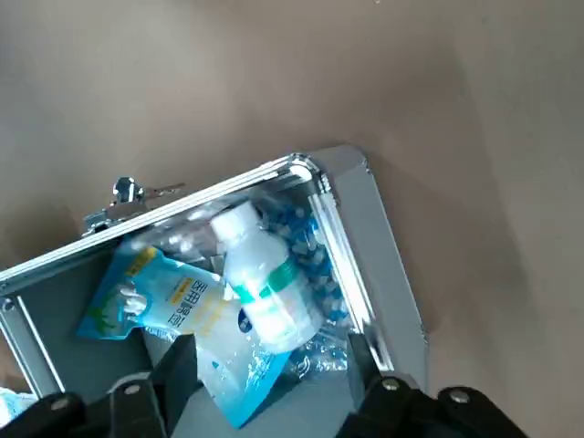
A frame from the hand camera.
Q: In the wrist view, how should the gripper be shifted to sit in line with the small disinfectant bottle at (x=265, y=287) in meters?
A: Left 0.009 metres, up 0.007 metres.
Q: Approach-axis distance from fingertips to the small disinfectant bottle at (x=265, y=287), please.
A) 0.060 metres
B) 0.124 metres
A: A) 0.060 metres
